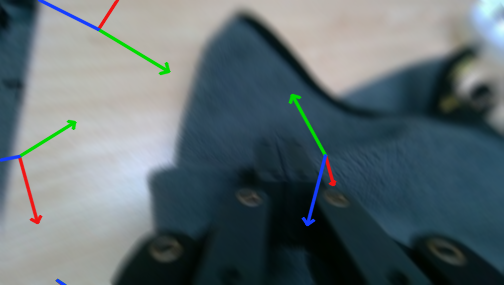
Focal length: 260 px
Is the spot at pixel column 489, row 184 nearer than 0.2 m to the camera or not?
Yes.
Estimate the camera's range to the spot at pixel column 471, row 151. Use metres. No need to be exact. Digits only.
0.12
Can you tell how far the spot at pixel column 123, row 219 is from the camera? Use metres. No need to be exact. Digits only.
0.14
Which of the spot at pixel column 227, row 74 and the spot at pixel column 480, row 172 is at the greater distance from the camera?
spot at pixel column 227, row 74
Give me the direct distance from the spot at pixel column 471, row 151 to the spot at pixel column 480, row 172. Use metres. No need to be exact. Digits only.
0.01
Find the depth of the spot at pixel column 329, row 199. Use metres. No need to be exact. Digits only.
0.07
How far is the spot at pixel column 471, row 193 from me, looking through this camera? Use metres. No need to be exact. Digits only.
0.12
